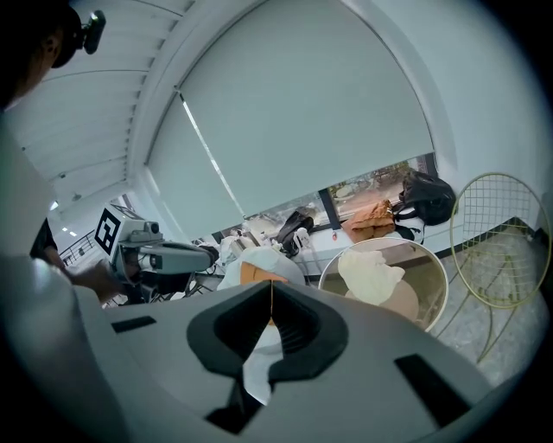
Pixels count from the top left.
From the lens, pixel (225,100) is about 88.9 cm away.
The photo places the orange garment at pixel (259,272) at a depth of 105.3 cm.
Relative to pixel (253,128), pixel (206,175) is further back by 42.8 cm.
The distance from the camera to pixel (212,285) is 201.8 cm.
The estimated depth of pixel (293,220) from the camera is 127.5 cm.
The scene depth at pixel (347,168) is 81.5 cm.
